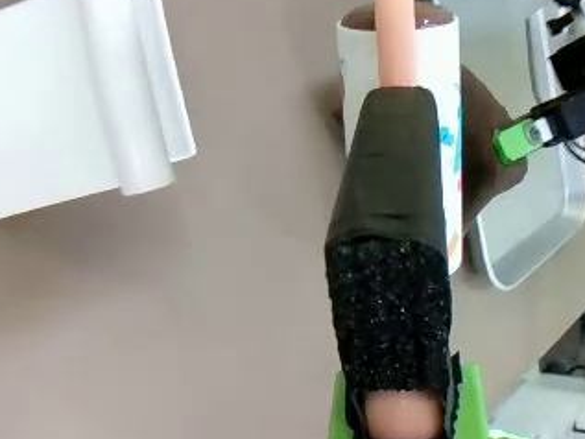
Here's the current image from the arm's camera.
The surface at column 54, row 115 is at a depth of 31.5 cm.
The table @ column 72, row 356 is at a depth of 36.7 cm.
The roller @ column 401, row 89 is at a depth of 16.3 cm.
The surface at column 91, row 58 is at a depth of 29.4 cm.
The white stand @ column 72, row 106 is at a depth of 31.3 cm.
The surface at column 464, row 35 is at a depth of 67.5 cm.
